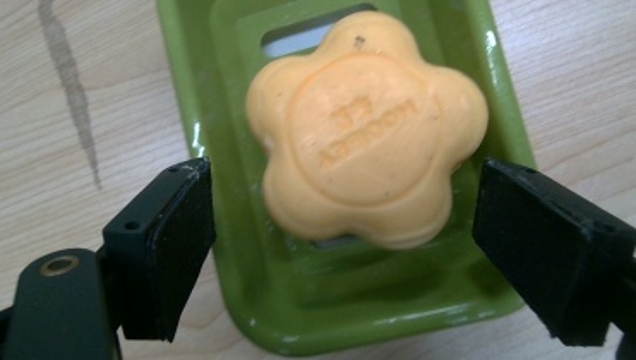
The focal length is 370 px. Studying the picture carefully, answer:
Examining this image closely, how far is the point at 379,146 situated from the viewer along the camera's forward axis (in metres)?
0.089

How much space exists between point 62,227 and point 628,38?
224mm

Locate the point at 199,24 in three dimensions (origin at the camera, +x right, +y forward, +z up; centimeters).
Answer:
(-3.9, 11.9, 5.1)

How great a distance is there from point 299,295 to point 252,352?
0.040 metres

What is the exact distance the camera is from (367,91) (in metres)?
0.088

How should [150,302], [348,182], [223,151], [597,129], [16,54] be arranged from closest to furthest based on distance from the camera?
1. [150,302]
2. [348,182]
3. [223,151]
4. [597,129]
5. [16,54]

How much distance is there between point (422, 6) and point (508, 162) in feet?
0.195

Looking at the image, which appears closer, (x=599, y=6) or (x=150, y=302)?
(x=150, y=302)

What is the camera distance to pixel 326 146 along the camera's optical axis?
9.0 centimetres

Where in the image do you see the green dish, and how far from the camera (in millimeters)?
(203, 72), 112 millimeters

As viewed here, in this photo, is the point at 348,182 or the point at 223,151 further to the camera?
the point at 223,151

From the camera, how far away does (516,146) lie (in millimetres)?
100

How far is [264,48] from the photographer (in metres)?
0.131

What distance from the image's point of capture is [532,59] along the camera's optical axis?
5.28 inches

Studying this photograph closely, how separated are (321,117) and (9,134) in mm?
145

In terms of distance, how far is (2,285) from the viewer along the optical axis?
150 mm

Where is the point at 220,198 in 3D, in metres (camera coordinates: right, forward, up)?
(-0.026, 0.100, -0.005)

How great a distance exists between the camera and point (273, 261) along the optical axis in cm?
12.1
